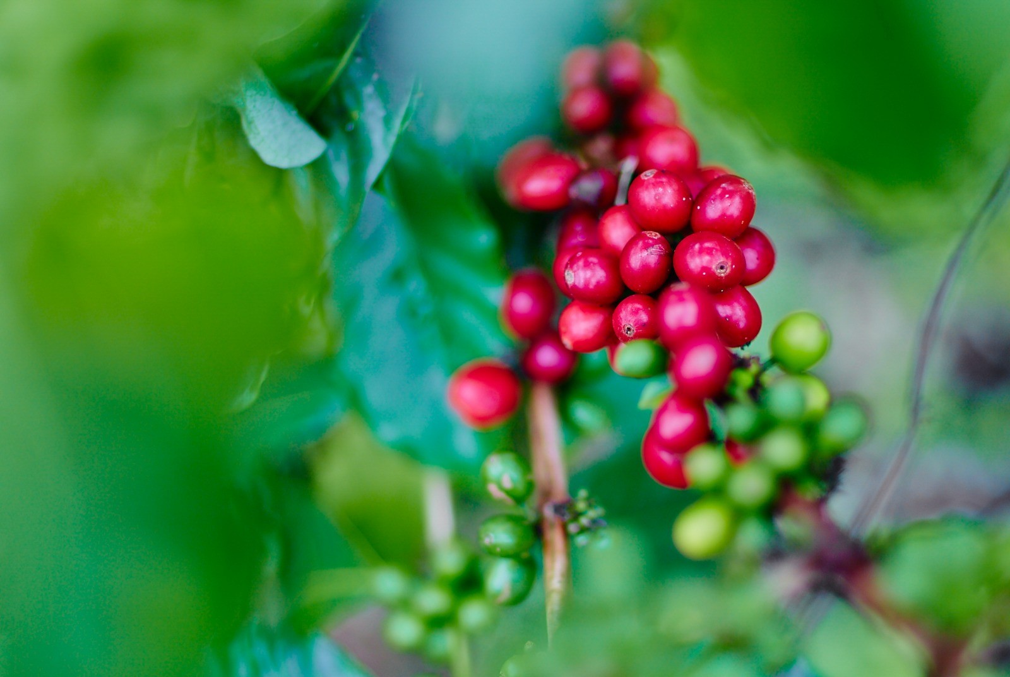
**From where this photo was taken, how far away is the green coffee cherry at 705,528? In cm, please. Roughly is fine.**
15 cm

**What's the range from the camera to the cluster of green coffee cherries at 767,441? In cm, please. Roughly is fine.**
15 cm

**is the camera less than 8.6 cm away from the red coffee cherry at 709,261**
No

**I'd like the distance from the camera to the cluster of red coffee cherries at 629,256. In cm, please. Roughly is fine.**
16 cm

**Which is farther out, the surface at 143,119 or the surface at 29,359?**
The surface at 143,119

